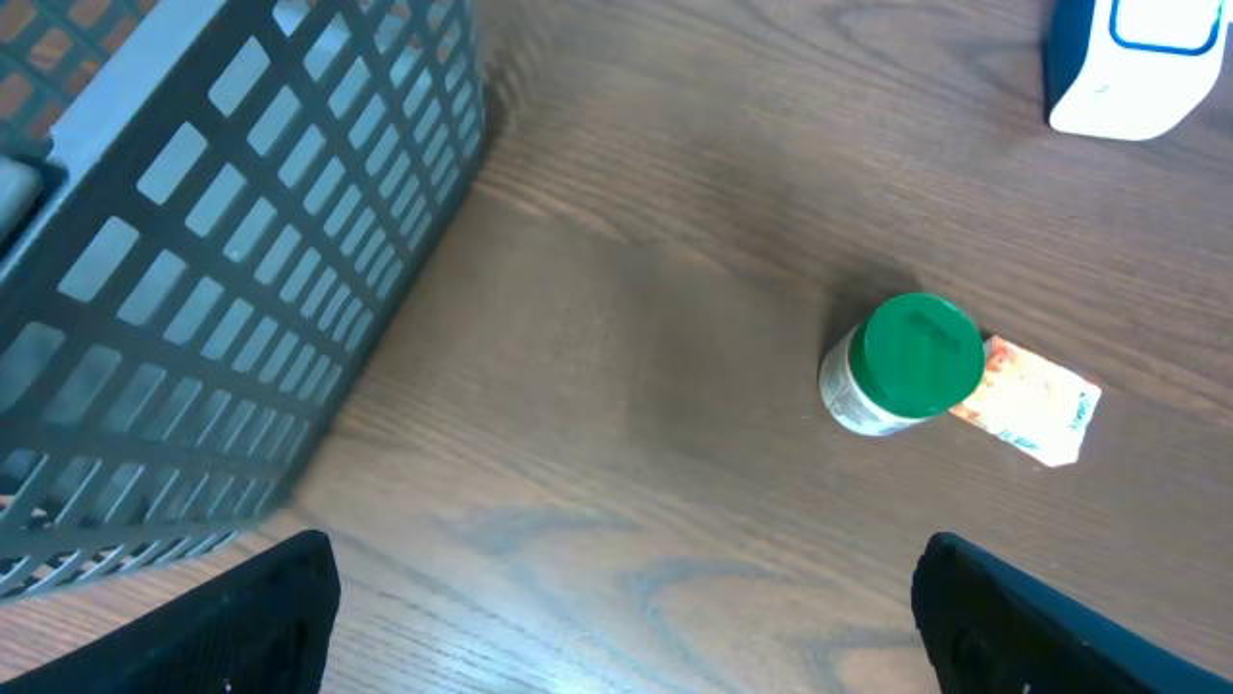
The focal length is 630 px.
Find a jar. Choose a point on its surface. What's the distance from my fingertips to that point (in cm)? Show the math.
Where the fingertips would meet: at (615, 569), depth ≈ 9.5 cm
Jar: at (900, 373), depth ≈ 33.0 cm
Ahead = object depth − fingertip depth = 33.0 − 9.5 = 23.5 cm
Right of the fingertips ≈ 14.8 cm
Down from the fingertips ≈ -2.0 cm
Distance = √(ahead² + right² + down²) = √(23.5² + 14.8² + (-2.0)²) = 27.8 cm
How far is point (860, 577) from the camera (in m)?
0.379
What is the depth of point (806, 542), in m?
0.384
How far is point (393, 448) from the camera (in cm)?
39.7
